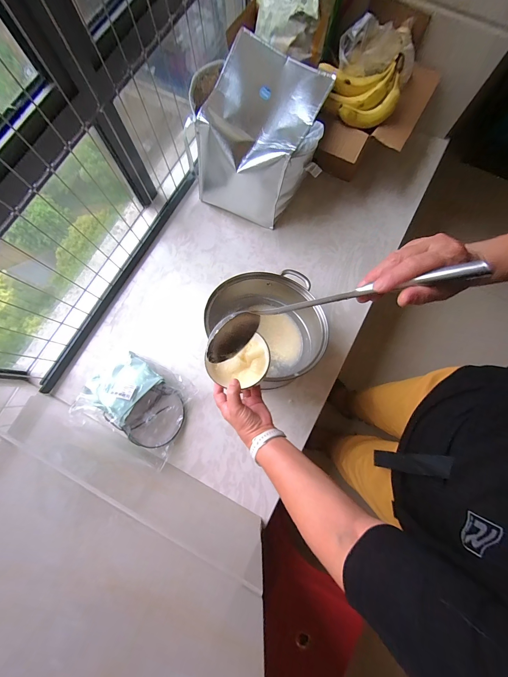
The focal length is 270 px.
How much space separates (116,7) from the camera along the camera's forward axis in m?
0.497

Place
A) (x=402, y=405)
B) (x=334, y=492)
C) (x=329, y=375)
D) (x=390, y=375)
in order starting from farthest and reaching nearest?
1. (x=390, y=375)
2. (x=329, y=375)
3. (x=402, y=405)
4. (x=334, y=492)

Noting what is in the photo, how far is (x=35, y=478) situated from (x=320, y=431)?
1.053 meters

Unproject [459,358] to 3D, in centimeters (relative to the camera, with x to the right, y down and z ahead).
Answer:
(98.7, 9.7, 127.8)

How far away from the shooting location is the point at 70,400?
80.3 cm

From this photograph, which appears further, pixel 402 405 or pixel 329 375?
pixel 329 375

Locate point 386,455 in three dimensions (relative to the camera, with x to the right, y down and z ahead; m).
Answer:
(0.257, 0.227, 0.519)

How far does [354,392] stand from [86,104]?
48.32 inches

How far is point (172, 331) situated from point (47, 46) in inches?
25.29

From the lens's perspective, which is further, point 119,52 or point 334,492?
point 119,52

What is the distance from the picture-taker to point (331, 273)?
888 millimetres

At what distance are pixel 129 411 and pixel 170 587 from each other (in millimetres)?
408

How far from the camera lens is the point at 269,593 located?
1.540ft

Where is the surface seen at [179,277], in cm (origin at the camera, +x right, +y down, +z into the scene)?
(-24.4, -20.2, 89.5)

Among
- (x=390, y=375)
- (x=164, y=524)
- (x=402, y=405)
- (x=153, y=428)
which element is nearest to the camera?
(x=164, y=524)

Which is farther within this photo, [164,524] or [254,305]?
[254,305]

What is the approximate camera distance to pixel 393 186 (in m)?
0.967

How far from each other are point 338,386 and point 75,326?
107.3 cm

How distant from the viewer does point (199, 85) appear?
30.07 inches

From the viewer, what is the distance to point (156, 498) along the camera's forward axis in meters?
0.574

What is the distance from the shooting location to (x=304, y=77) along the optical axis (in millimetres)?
714

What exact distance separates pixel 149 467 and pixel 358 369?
105.7cm

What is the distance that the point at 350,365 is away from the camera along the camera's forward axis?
1.361 meters
